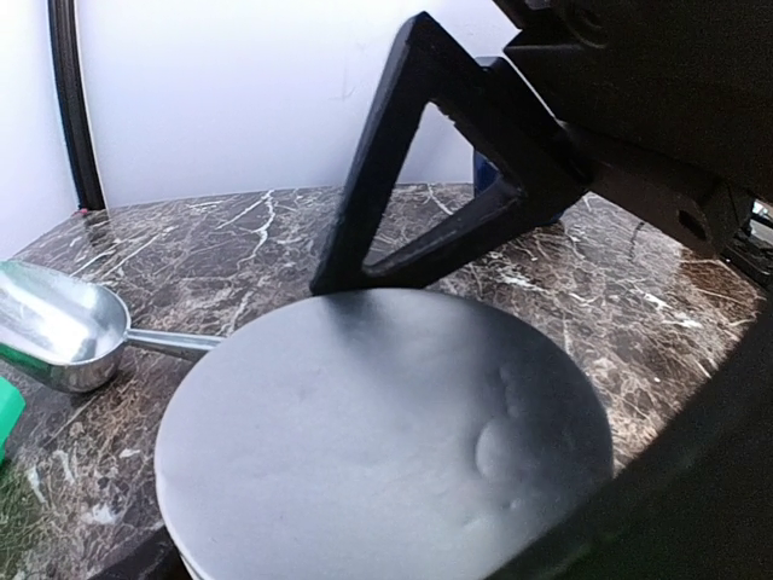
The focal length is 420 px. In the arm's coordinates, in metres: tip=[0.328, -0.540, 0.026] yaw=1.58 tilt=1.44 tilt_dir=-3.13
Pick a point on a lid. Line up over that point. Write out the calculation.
Lid: pixel (375, 434)
Where the gripper would land: (387, 511)
Offset right in the picture ≈ -0.001 m
Offset up in the picture ≈ -0.008 m (measured parallel to the ground, though from here the point appears above the landing spot)
Picture right, in the arm's axes = (cos(yaw), sin(yaw)) = (cos(1.58), sin(1.58)) = (-0.009, 1.000)
Picture up, in the arm's axes = (-sin(yaw), cos(yaw)) = (-1.000, -0.009)
Move = offset right × picture right + offset up × picture up = -0.001 × (-0.009, 1.000) + (-0.008) × (-1.000, -0.009) = (0.008, -0.001) m
Goal = tip + move = (0.328, -0.540) + (0.008, -0.001) = (0.336, -0.541) m
Length of the move = √(0.008² + (-0.001)²) = 0.008 m
Lined up before the move (within 0.02 m)? 0.008 < 0.02, so yes
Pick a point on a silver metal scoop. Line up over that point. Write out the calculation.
Silver metal scoop: pixel (65, 326)
Where the gripper would land: (387, 511)
Offset right in the picture ≈ -0.160 m
Offset up in the picture ≈ 0.081 m
Picture right, in the arm's axes = (cos(yaw), sin(yaw)) = (cos(1.58), sin(1.58)) = (-0.009, 1.000)
Picture up, in the arm's axes = (-sin(yaw), cos(yaw)) = (-1.000, -0.009)
Move = offset right × picture right + offset up × picture up = -0.160 × (-0.009, 1.000) + 0.081 × (-1.000, -0.009) = (-0.080, -0.161) m
Goal = tip + move = (0.328, -0.540) + (-0.080, -0.161) = (0.248, -0.701) m
Length of the move = √((-0.080)² + (-0.161)²) = 0.180 m
Lined up before the move (within 0.02 m)? 0.180 ≥ 0.02, so no
